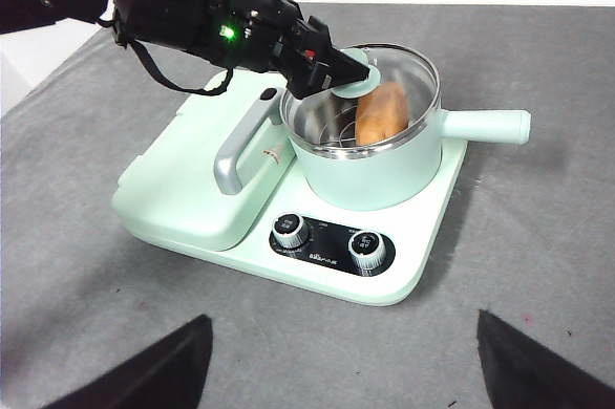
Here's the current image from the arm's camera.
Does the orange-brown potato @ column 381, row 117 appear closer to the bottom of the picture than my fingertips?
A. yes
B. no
B
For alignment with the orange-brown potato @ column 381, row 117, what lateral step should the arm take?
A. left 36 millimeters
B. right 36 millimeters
B
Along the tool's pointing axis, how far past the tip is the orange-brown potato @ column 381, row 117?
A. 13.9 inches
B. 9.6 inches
A
